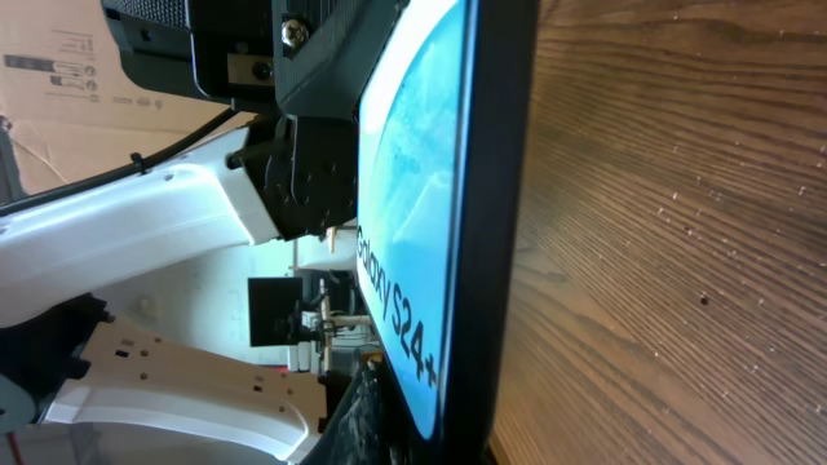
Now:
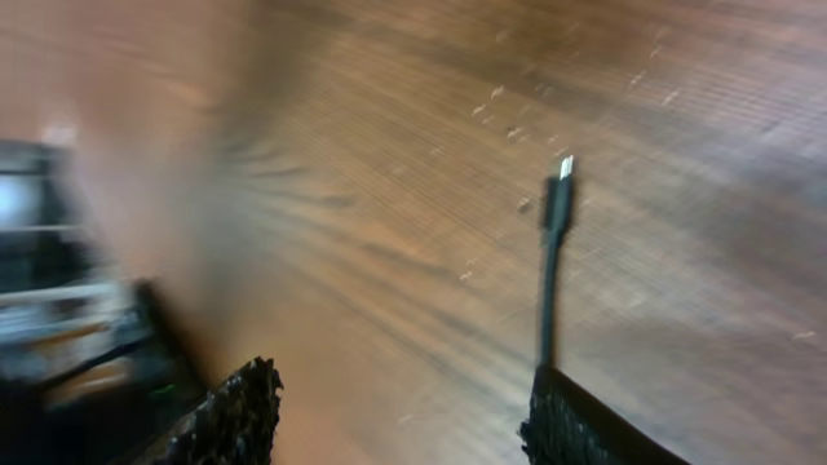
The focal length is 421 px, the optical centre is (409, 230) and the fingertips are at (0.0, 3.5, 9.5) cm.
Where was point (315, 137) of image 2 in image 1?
[543, 226]
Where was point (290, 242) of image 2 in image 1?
[525, 305]
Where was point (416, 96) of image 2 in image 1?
[612, 197]
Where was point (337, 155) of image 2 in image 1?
[557, 240]
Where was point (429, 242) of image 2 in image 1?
[626, 319]
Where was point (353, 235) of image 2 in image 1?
[569, 306]
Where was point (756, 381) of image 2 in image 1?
out of view
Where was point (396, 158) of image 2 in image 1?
[598, 246]
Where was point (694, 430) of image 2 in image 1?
out of view
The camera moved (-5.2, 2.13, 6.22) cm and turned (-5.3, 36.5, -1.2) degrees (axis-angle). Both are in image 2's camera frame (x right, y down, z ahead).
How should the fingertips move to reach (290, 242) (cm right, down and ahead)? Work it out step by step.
Match in image 1: (525, 305)
Lens distortion: small
Corrected for the turn = (525, 305) rotated by (5.3, -36.5, 1.2) degrees = (245, 265)
Parallax in x = 245 - 290 = -45 px
Pixels from centre = 245 - 409 = -164 px
Depth = (focal length * move right - pixels from centre * move ahead) / parallax = (421 * (-5.2) - (-164) * 6.22) / (-45) = (-2189.2 - (-1020.08)) / (-45) = -1169.12 / (-45) = 26.0 cm
Right of the camera = (x - centre x) * depth / focal length = (290 - 409) * 26.0 / 421 = -7.3 cm
Down from the camera = (y - centre y) * depth / focal length = (242 - 230) * 26.0 / 421 = 0.7 cm
Offset = (right, down, depth) - fingertips = (-7.3, 0.7, 26.0) - (0.0, 3.5, 9.5) = (-7.3, -2.8, 16.5) cm
Between the fingers? no
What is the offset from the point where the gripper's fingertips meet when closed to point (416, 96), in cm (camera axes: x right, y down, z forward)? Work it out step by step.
Match in image 1: (612, 197)
Lens distortion: small
Corrected for the turn = (612, 197) rotated by (5.3, -36.5, 1.2) degrees = (330, 162)
Parallax in x = 330 - 416 = -86 px
Pixels from centre = 330 - 409 = -79 px
Depth = (focal length * move right - pixels from centre * move ahead) / parallax = (421 * (-5.2) - (-79) * 6.22) / (-86) = (-2189.2 - (-491.38)) / (-86) = -1697.82 / (-86) = 19.7 cm
Right of the camera = (x - centre x) * depth / focal length = (416 - 409) * 19.7 / 421 = 0.3 cm
Down from the camera = (y - centre y) * depth / focal length = (96 - 230) * 19.7 / 421 = -6.3 cm
Offset = (right, down, depth) - fingertips = (0.3, -6.3, 19.7) - (0.0, 3.5, 9.5) = (0.3, -9.8, 10.2) cm
Between the fingers? no
